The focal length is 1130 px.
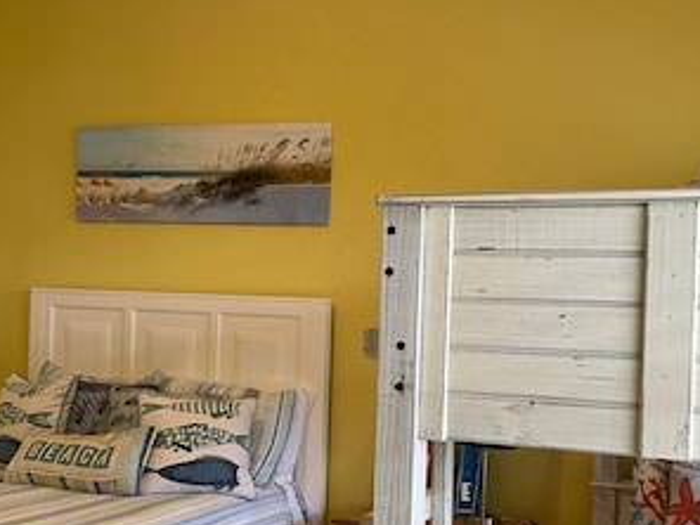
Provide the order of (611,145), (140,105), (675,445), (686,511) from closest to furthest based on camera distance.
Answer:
1. (675,445)
2. (686,511)
3. (611,145)
4. (140,105)

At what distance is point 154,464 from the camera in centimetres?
377

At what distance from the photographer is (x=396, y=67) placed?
4.20 m

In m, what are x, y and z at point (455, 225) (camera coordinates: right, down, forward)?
(0.17, -0.06, 1.88)

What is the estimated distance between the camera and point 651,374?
5.64 ft

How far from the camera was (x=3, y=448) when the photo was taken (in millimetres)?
4047

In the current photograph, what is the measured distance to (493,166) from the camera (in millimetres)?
4041

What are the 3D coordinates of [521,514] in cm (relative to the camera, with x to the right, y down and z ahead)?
(60, 89, 394)

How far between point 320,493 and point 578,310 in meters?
2.60

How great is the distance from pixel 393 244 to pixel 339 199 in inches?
93.3

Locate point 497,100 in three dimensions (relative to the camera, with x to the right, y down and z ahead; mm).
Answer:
(523, -571, 4050)

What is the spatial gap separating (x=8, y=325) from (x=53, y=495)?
4.70 feet

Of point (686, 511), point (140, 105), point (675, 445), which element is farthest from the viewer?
point (140, 105)

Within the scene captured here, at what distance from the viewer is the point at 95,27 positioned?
4.74 metres

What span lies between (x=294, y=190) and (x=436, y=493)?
7.07 feet

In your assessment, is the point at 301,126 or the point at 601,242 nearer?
the point at 601,242

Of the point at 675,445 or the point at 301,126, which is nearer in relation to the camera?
the point at 675,445

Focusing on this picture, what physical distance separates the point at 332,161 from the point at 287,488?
1229 mm

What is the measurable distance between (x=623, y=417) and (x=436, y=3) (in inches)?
106

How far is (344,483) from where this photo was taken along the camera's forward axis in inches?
166

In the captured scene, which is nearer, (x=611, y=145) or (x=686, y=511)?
(x=686, y=511)

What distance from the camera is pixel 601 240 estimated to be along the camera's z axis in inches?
70.1

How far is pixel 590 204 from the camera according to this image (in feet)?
5.87
